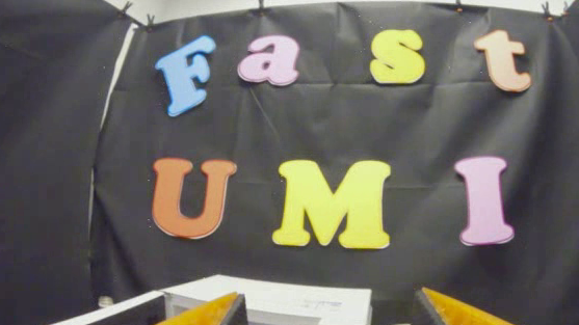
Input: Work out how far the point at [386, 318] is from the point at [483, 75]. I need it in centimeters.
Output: 95.2
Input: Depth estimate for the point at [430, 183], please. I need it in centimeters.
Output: 92.7
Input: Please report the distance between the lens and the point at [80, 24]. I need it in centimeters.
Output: 119.0
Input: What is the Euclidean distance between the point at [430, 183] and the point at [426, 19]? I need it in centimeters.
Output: 73.7
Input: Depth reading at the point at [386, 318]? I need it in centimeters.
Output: 82.7
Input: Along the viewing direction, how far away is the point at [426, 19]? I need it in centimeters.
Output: 110.7
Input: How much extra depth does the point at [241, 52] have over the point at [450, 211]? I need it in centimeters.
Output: 34.3
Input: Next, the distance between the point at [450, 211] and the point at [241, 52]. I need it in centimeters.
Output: 97.7
